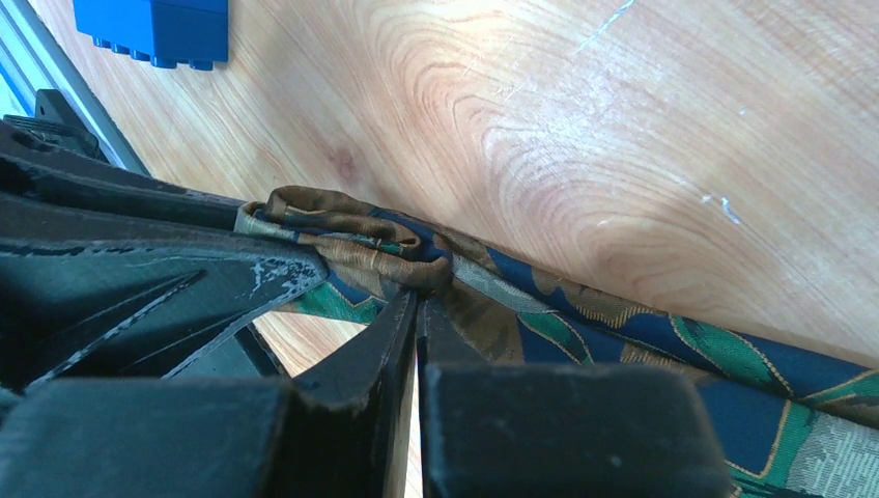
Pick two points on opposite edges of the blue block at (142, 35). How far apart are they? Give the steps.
Actual size: about 5.9 cm
Edge pixels: (91, 35), (227, 35)
Size in pixels = 227 - 91 = 136 px
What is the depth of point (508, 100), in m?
0.13
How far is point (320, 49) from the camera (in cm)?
16.5
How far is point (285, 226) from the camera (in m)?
0.14
